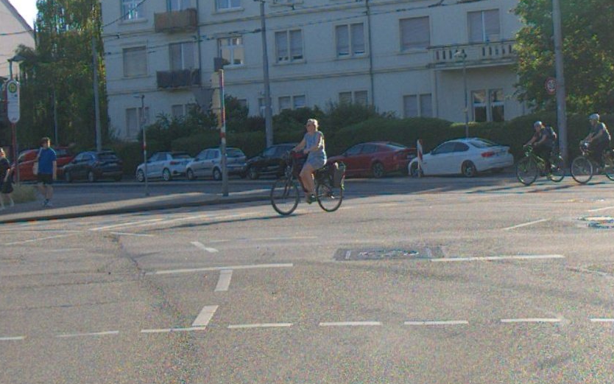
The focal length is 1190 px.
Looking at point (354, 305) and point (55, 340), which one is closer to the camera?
point (55, 340)

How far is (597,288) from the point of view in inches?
420

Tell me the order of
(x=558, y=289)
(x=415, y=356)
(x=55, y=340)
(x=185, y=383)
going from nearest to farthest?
1. (x=185, y=383)
2. (x=415, y=356)
3. (x=55, y=340)
4. (x=558, y=289)

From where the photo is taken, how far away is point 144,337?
353 inches

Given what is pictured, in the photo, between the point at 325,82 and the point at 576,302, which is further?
the point at 325,82

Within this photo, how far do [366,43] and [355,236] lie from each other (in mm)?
56037

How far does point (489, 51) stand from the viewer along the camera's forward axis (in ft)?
216

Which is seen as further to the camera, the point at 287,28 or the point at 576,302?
the point at 287,28

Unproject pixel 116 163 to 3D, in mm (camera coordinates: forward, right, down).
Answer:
(66223, -10477, -1493)

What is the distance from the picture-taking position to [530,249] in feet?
45.6

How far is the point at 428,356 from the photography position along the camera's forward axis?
26.2ft

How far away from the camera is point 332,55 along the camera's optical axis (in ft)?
239

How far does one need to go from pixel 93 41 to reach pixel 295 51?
12354mm

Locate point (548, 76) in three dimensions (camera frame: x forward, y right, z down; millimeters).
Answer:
(43785, 9016, -4085)

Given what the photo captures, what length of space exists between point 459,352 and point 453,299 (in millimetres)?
2246

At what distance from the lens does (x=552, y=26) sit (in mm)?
48440

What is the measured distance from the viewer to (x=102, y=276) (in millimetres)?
13117

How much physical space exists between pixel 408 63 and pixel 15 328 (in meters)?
61.3

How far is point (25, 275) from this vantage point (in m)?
13.8

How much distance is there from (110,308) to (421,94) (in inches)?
2376

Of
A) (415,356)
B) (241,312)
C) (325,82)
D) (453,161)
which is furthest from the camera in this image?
(325,82)

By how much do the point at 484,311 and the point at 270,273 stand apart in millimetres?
3381

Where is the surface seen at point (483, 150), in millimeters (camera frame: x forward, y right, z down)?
(44195, 6611, -1470)
